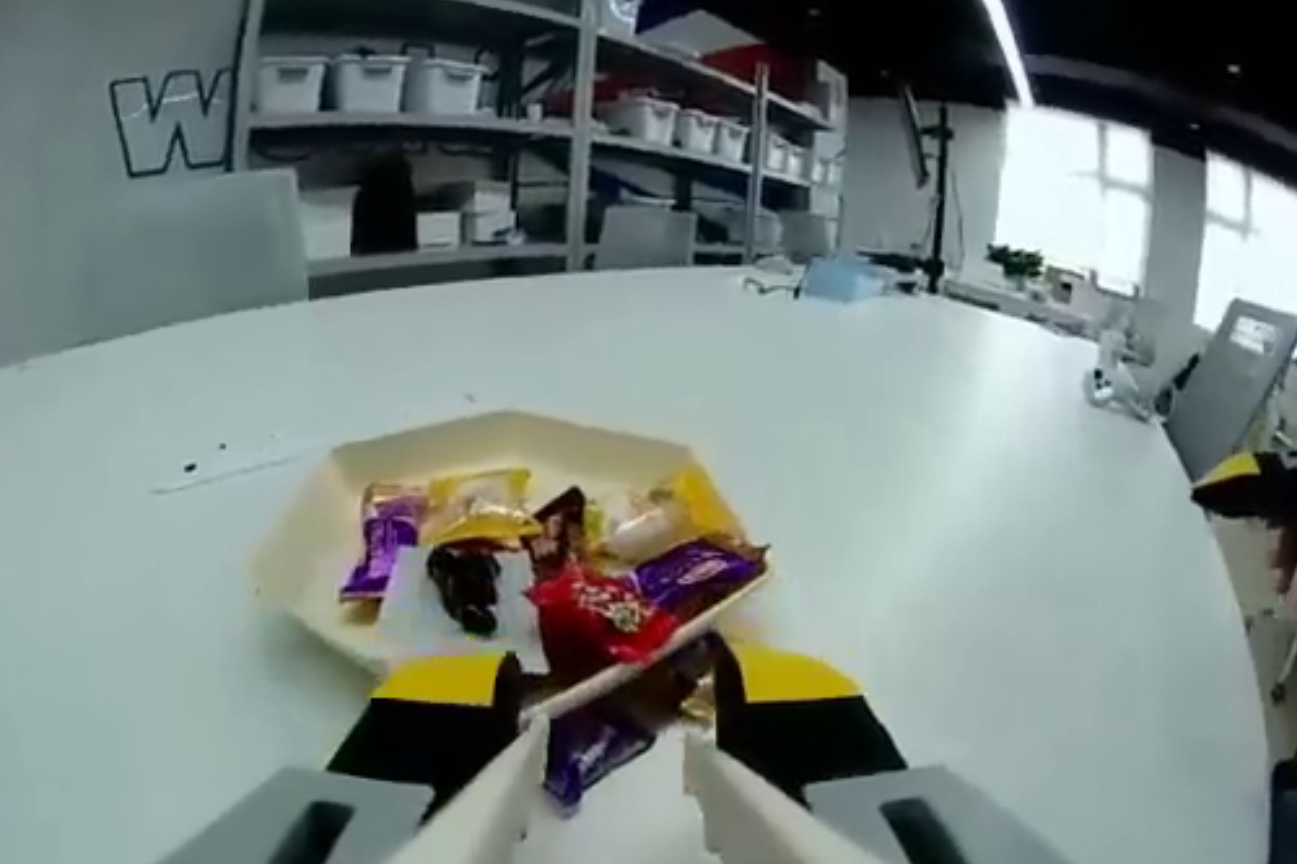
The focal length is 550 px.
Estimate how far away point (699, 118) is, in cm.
263.9
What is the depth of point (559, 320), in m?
0.72
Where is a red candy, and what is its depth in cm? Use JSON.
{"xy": [595, 621], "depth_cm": 14.8}
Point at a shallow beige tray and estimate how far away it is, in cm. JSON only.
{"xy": [302, 561], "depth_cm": 19.3}
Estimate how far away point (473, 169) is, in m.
2.57
